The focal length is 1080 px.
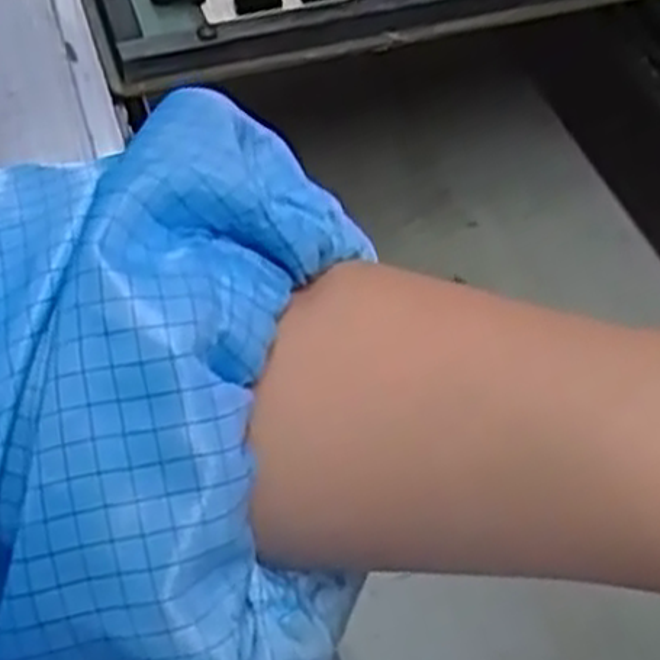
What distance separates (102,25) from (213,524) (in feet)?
0.781

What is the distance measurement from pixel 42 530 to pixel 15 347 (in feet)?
0.122

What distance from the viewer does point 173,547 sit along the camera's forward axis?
0.575 feet

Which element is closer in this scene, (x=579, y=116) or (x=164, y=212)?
(x=164, y=212)

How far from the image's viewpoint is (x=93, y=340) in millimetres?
174

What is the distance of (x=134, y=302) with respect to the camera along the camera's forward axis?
6.84 inches

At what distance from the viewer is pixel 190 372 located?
0.173 m

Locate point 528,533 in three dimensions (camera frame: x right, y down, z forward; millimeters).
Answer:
(35, 35, 195)

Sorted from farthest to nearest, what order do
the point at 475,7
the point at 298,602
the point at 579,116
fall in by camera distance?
the point at 579,116
the point at 475,7
the point at 298,602

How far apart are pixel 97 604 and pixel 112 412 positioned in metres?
0.031

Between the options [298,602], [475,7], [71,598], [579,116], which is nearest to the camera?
[71,598]

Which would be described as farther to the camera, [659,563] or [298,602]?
[298,602]

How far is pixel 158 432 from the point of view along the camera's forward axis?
0.569 ft

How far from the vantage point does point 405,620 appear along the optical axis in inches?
13.81

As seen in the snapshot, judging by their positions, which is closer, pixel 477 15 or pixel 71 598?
pixel 71 598

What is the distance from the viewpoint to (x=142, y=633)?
0.178 meters

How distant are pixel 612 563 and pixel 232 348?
77 mm

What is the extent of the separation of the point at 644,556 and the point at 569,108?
0.345 m

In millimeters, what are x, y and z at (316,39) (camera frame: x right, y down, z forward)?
(-4, -99, 362)

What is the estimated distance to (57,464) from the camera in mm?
174

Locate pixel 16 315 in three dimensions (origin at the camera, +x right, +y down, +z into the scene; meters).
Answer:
(-0.058, -0.003, 0.198)

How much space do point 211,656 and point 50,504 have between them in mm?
37

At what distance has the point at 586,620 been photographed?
1.143 feet
